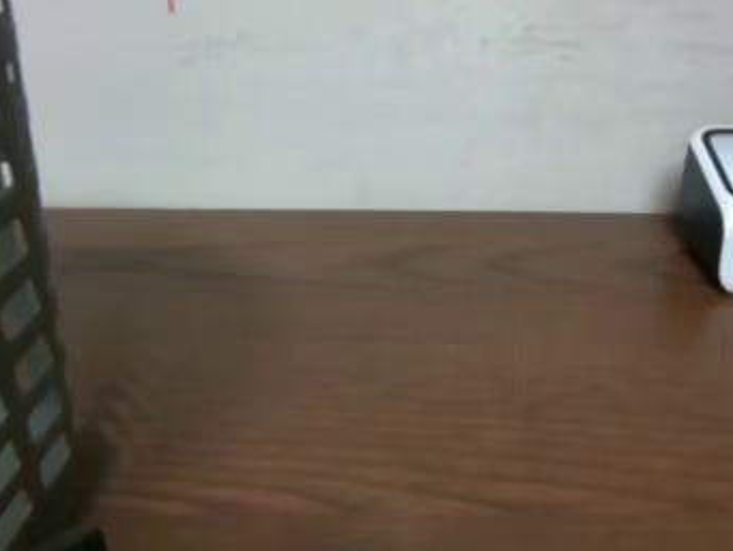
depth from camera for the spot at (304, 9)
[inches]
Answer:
21.6 in
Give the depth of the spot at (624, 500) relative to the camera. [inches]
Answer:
12.3 in
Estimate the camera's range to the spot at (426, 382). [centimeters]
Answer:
40.2 cm
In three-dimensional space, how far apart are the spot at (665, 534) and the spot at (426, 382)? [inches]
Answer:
6.2 in
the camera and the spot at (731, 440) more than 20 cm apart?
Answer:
yes
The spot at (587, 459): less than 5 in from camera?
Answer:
no
